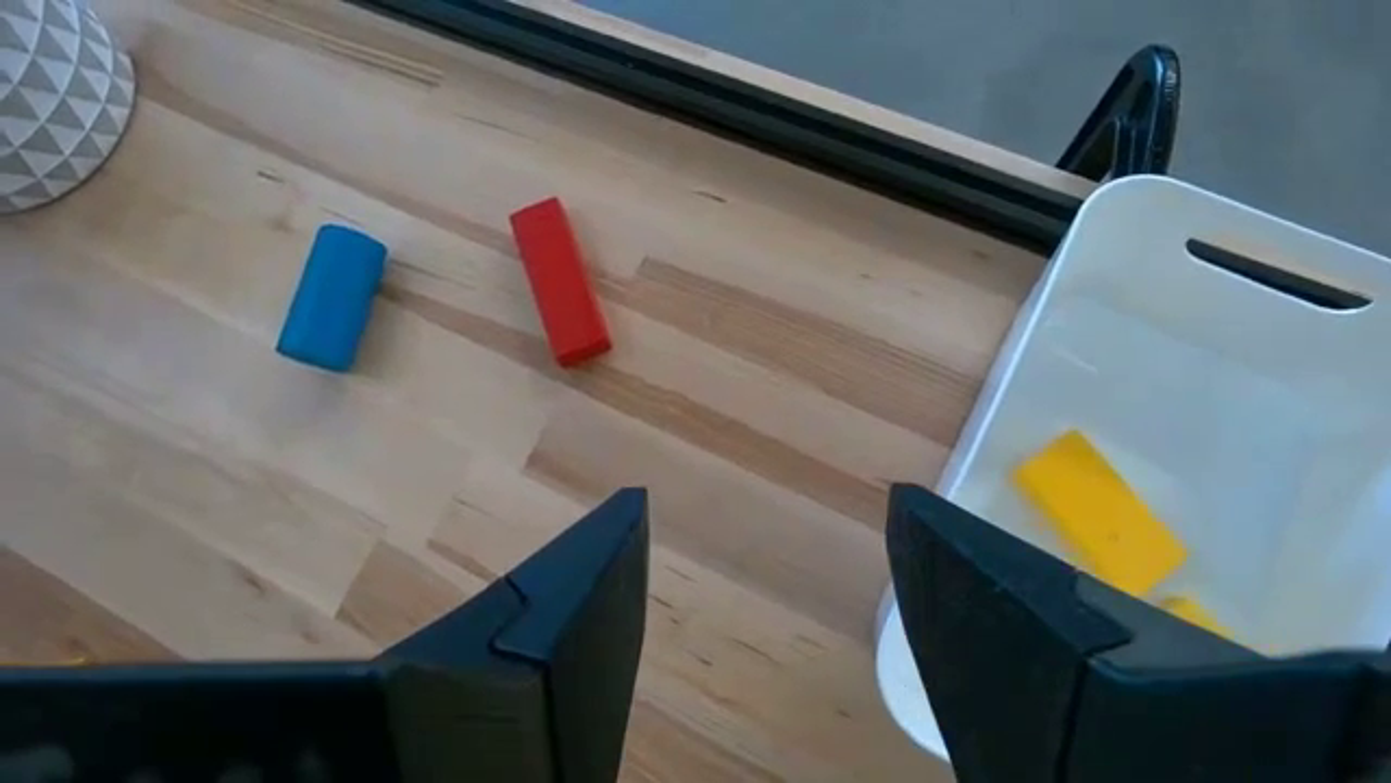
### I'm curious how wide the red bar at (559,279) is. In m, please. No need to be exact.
0.03 meters, roughly.

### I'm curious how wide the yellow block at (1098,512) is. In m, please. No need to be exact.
0.03 meters, roughly.

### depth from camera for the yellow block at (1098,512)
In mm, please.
Roughly 273 millimeters.

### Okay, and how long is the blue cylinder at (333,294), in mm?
65 millimeters, roughly.

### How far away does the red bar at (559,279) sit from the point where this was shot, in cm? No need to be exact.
The camera is 32 centimeters from the red bar at (559,279).

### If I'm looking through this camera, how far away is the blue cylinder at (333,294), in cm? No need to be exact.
Maybe 32 centimeters.

